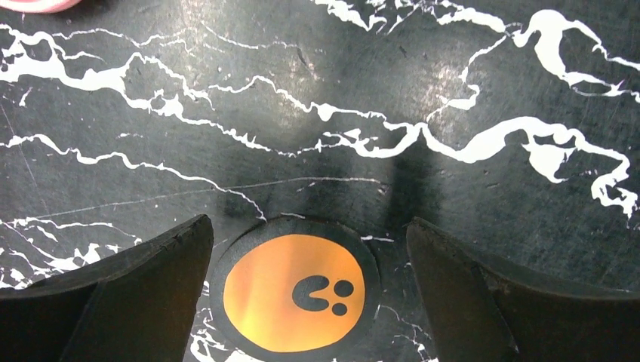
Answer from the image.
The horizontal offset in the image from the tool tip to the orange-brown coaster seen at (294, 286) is 7 millimeters left.
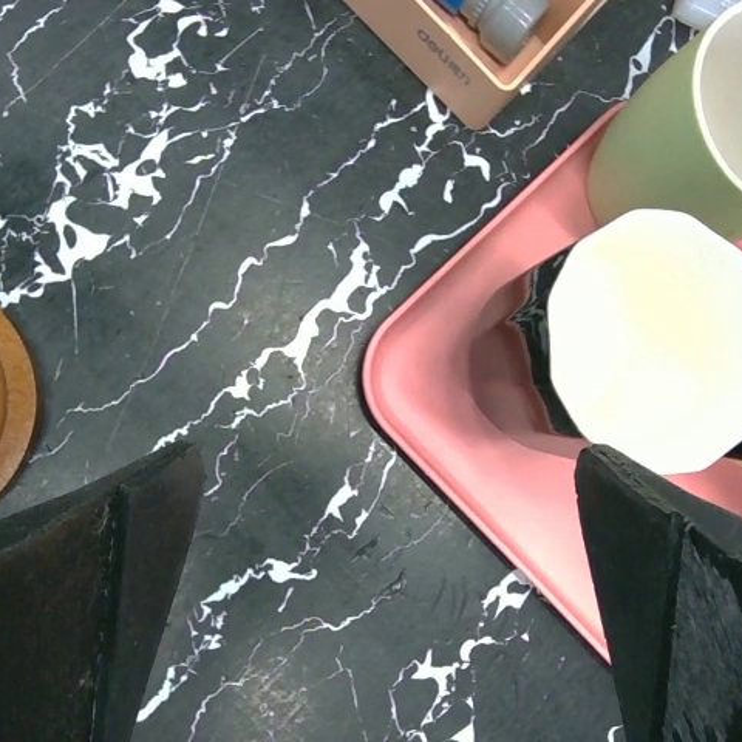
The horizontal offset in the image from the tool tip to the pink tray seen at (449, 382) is 23 millimeters right.
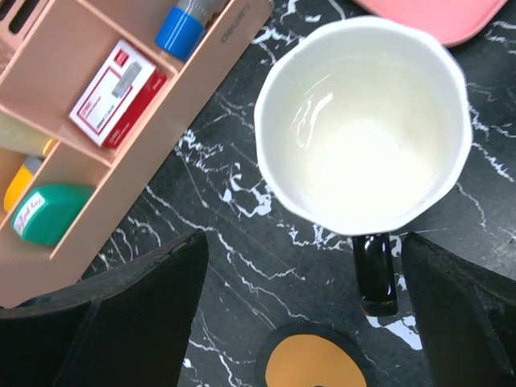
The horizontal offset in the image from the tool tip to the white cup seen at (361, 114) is 26 millimeters right.
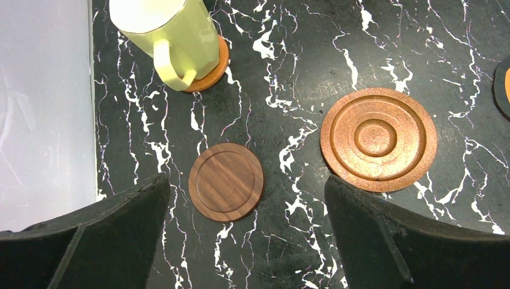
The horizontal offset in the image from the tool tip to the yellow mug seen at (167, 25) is 70 millimeters left.
